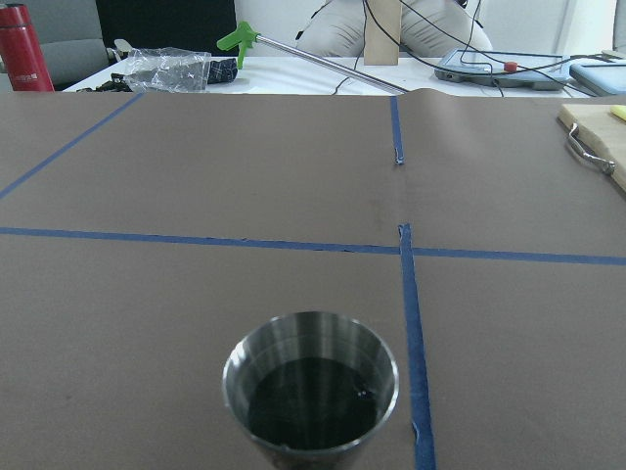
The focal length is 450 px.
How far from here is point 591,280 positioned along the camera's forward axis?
1.081ft

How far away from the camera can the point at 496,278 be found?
334mm

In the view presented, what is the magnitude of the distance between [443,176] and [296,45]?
1133 millimetres

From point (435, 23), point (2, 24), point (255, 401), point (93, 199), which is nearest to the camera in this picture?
point (255, 401)

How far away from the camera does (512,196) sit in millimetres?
432

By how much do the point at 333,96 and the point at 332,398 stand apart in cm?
60.6

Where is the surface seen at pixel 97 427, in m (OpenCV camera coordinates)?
(-0.115, 0.101, 0.242)

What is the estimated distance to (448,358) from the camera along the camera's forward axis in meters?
0.274

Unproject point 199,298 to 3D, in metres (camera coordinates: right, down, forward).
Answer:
(-0.082, 0.043, 0.326)

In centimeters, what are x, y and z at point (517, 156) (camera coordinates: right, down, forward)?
(22.7, -9.0, 50.5)

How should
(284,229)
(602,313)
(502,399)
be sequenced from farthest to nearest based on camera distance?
(284,229) > (602,313) > (502,399)

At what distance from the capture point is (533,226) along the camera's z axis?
0.389 metres

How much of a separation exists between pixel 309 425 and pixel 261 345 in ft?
0.114

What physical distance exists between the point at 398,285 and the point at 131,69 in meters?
0.914

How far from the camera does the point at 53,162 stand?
20.75 inches

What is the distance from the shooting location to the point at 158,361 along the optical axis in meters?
0.278

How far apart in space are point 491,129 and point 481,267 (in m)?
0.292

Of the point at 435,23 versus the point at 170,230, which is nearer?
the point at 170,230

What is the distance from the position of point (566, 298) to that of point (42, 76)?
901 millimetres

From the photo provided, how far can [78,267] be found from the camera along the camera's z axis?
35.9 centimetres

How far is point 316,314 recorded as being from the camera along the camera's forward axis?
15.2 centimetres

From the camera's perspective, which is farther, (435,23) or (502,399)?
(435,23)

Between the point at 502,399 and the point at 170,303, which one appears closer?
the point at 502,399
